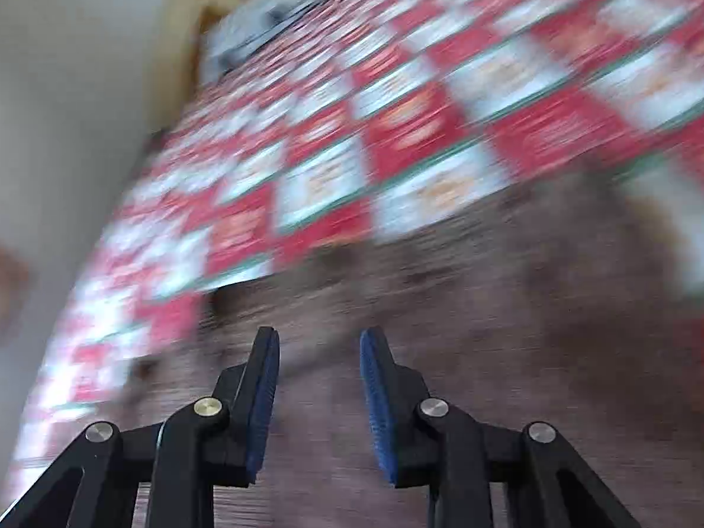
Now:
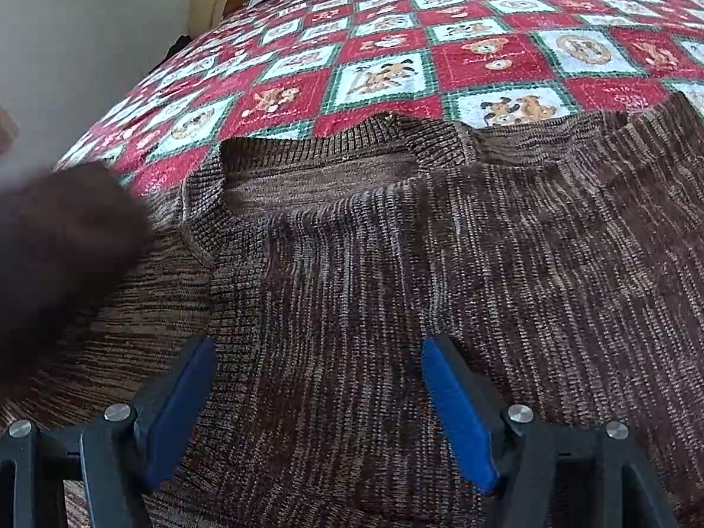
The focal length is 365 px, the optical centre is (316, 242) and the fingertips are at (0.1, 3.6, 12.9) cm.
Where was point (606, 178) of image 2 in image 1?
[517, 273]
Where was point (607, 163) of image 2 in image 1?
[514, 256]
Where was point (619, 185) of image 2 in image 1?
[529, 283]
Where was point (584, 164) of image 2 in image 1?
[496, 261]
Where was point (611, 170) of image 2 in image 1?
[520, 265]
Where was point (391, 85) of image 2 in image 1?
[332, 189]
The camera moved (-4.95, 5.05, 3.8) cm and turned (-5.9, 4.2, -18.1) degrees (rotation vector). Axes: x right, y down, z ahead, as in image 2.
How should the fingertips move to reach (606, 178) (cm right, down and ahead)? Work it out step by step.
In image 1: (517, 273)
Lens distortion: too large to triangulate
Estimated depth ≈ 11.6 cm
Right of the camera ≈ 12.2 cm
Down from the camera ≈ -2.7 cm
From the fingertips = (right, down, depth) - fingertips = (12.2, -2.7, 11.6) - (0.1, 3.6, 12.9) = (12.1, -6.3, -1.3) cm
Is that point where the fingertips would close? no
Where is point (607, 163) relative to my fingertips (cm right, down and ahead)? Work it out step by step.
In image 1: (514, 256)
Lens distortion: too large to triangulate
Estimated depth ≈ 12.0 cm
Right of the camera ≈ 12.9 cm
Down from the camera ≈ -3.5 cm
From the fingertips = (right, down, depth) - fingertips = (12.9, -3.5, 12.0) - (0.1, 3.6, 12.9) = (12.8, -7.1, -0.9) cm
Is that point where the fingertips would close? no
